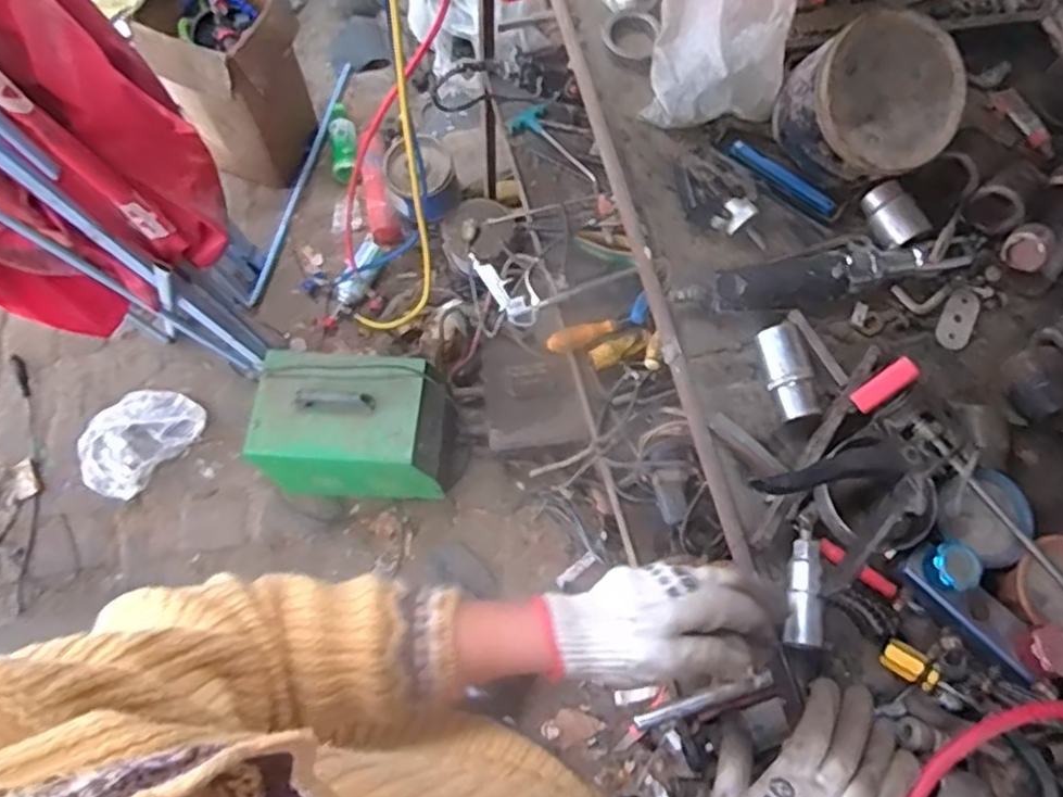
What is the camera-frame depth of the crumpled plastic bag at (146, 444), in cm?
152.1
